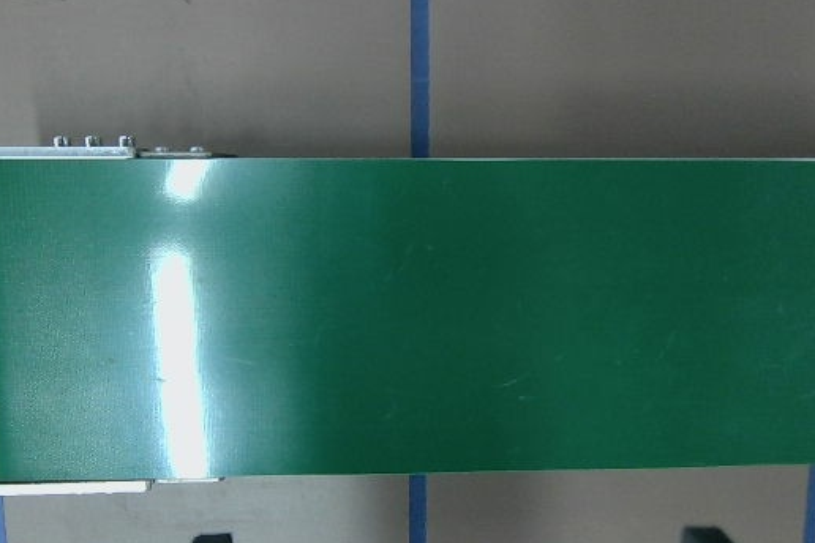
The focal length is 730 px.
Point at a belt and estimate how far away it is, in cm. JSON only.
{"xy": [438, 316], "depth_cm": 34.7}
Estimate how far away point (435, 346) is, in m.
0.349
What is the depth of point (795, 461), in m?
0.364
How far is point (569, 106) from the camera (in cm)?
40.4
